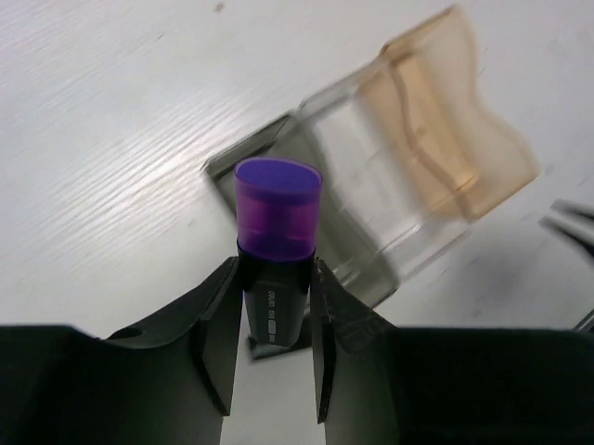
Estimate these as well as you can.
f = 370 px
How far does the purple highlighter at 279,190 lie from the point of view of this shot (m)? 0.114 m
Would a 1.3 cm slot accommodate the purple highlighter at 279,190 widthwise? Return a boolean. False
